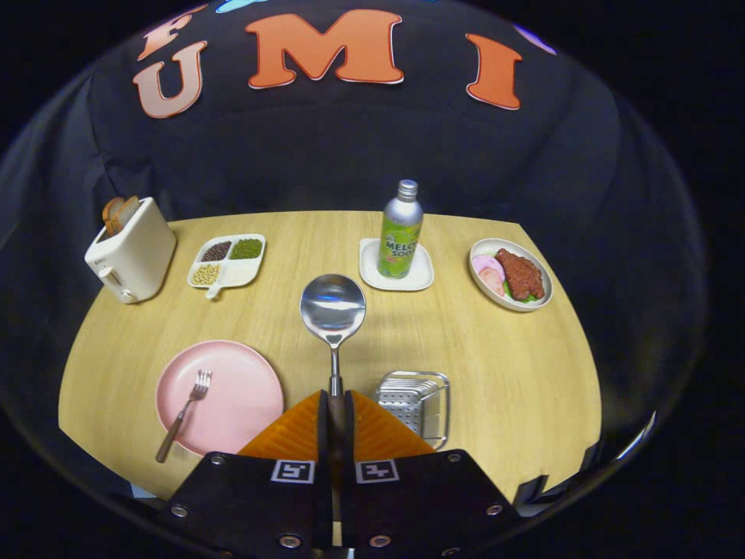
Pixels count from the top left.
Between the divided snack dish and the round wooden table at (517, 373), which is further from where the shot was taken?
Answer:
I think the divided snack dish.
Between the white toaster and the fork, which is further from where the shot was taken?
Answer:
I think the white toaster.
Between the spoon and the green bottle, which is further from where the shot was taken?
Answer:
I think the green bottle.
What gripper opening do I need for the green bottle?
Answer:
About 56mm, judging by the image.
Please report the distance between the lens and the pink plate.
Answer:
Depth: 305mm.
